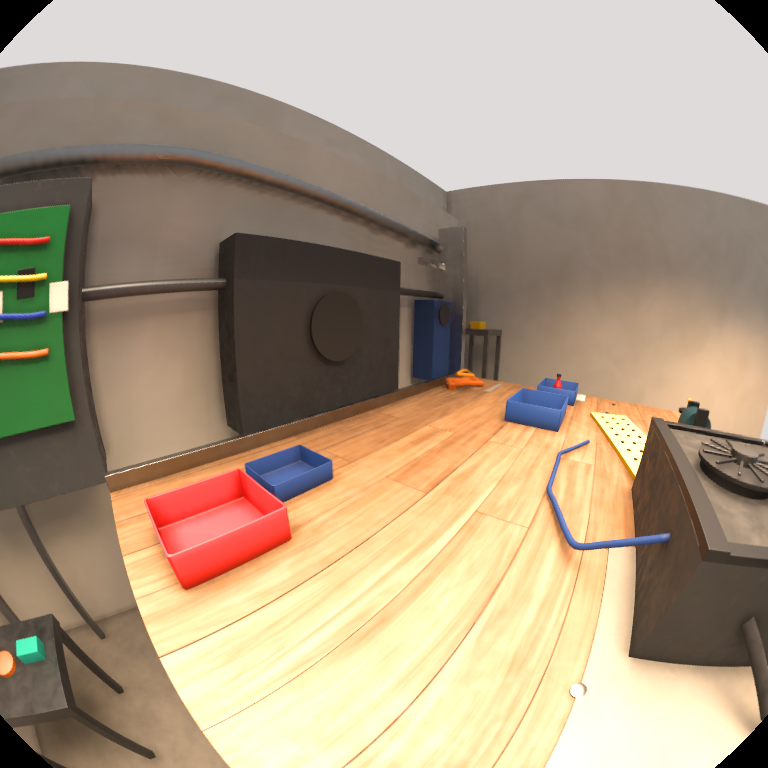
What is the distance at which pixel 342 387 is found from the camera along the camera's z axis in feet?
4.83

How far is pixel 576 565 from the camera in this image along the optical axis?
44.9 cm

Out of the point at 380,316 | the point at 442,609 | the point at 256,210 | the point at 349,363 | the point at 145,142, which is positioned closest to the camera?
the point at 442,609

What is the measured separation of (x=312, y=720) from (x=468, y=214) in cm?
333.7

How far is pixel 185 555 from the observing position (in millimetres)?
378

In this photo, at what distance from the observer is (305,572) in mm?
478

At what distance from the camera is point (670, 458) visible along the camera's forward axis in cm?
40.0

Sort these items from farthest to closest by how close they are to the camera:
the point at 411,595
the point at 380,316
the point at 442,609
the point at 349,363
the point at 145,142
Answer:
the point at 380,316 → the point at 349,363 → the point at 145,142 → the point at 411,595 → the point at 442,609

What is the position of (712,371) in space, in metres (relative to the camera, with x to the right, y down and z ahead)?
(2.673, -0.102, 1.444)

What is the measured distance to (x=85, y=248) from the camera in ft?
1.93

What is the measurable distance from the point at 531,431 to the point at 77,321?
1.65m

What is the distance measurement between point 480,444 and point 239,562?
2.880ft

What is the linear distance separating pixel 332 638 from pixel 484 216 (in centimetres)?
314.5

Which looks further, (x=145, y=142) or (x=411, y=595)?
(x=145, y=142)

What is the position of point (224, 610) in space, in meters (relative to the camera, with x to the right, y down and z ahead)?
(-0.263, 0.374, 0.358)

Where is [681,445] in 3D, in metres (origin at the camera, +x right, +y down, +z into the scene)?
(0.693, 0.143, 0.460)

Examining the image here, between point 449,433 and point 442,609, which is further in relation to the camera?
point 449,433

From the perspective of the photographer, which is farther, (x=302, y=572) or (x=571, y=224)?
(x=571, y=224)

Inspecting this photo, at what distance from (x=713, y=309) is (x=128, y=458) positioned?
148.53 inches

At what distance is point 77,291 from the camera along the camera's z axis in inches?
20.04

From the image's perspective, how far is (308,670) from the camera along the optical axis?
0.28 metres

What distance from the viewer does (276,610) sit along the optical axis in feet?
1.25

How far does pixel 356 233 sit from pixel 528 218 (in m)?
1.72
